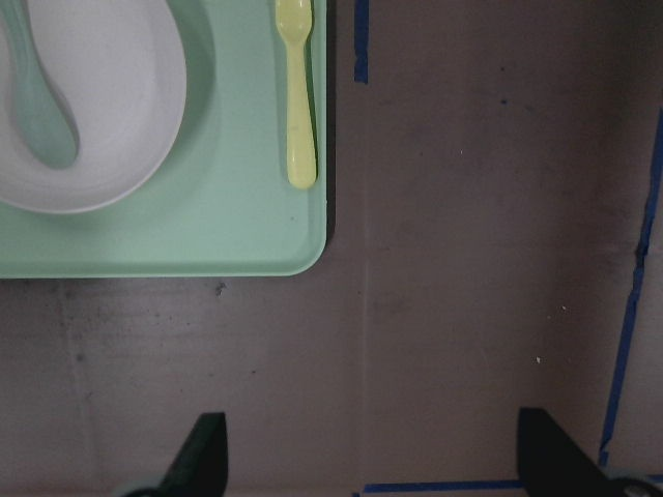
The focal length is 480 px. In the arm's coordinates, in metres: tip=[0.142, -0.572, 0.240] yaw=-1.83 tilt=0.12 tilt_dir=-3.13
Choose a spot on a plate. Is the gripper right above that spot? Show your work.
Plate: pixel (111, 56)
Spot straight below the gripper: (341, 258)
Error right in the image ≈ -0.161 m
Error up in the image ≈ 0.157 m
Image right, in the arm's axes = (cos(yaw), sin(yaw)) = (cos(-1.83), sin(-1.83)) = (-0.256, -0.967)
Image up, in the arm's axes = (-sin(yaw), cos(yaw)) = (0.967, -0.256)
Move = error right × image right + error up × image up = -0.161 × (-0.256, -0.967) + 0.157 × (0.967, -0.256) = (0.193, 0.115) m
New position = tip + move = (0.142, -0.572) + (0.193, 0.115) = (0.335, -0.457) m
Distance to move = √(0.193² + 0.115²) = 0.225 m
Lined up (within 0.02 m)? 0.225 ≥ 0.02, so no
